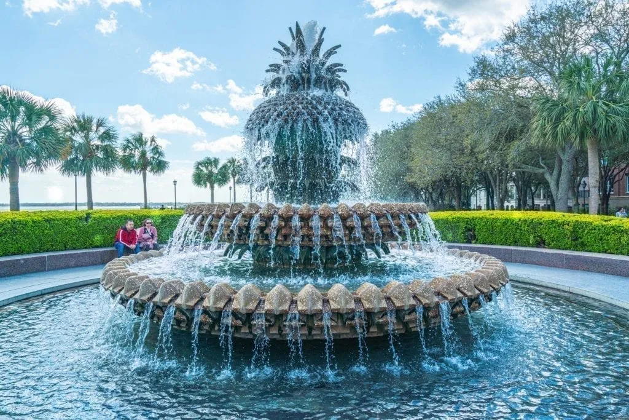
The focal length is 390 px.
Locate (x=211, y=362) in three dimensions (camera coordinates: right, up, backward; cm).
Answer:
(-111, -164, -416)

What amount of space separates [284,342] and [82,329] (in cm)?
307

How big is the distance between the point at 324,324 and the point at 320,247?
151 cm

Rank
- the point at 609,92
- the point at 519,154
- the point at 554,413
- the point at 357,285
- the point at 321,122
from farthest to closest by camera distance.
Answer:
the point at 519,154
the point at 609,92
the point at 321,122
the point at 357,285
the point at 554,413

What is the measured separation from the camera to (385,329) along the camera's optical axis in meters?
3.88

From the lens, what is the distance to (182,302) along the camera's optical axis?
391 cm

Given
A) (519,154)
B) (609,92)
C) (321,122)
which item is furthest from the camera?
(519,154)

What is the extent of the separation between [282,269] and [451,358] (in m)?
2.50

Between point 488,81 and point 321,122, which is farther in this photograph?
point 488,81

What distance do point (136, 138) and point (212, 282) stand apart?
39.7 metres

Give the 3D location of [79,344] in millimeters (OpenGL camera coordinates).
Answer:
(-2920, -1672, -4797)

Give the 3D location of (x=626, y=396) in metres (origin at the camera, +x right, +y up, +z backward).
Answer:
(2.80, -1.68, -3.47)

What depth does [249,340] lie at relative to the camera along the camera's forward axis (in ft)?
14.9

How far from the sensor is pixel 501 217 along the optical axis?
494 inches

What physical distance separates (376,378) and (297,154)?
3.65m

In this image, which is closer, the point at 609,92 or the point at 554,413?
the point at 554,413

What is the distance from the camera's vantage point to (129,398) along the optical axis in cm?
347

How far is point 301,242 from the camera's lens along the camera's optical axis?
4.91 meters

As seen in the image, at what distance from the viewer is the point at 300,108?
19.4ft

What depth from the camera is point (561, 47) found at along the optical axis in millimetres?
20844

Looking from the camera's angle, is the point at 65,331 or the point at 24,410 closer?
the point at 24,410

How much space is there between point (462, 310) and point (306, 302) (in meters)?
1.83

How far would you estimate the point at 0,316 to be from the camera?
6.06m
